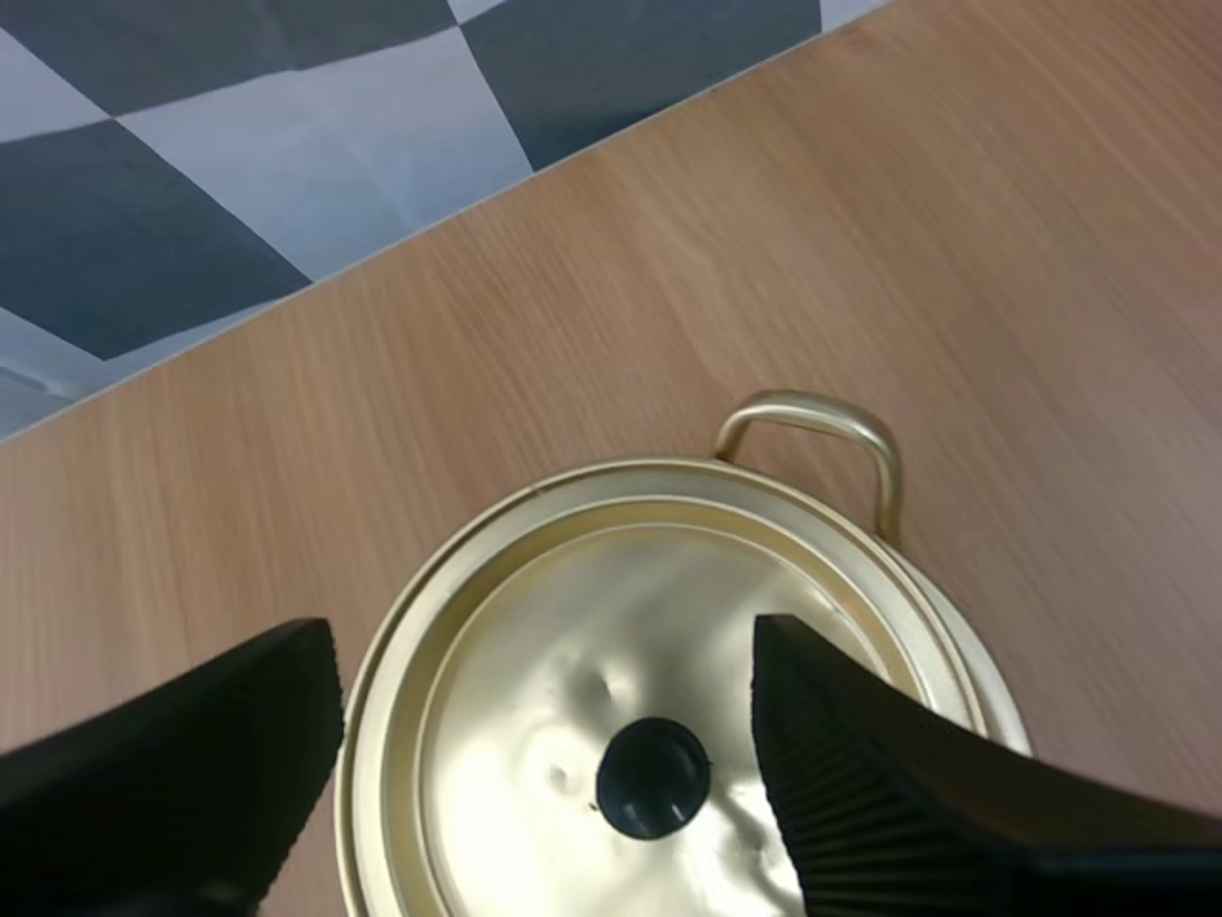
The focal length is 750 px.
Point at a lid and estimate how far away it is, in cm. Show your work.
Position in the image: (554, 671)
Opposite edges: (334, 829), (943, 593)
Apparent span = √((943 − 334)² + (829 − 593)²) = 653 px
Real span ≈ 18.2 cm
Depth = focal length × real span / apparent span = 750 × 18.2 / 653 = 20.9 cm
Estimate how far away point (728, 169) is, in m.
0.34
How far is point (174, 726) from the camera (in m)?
0.08
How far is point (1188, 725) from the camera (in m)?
0.23
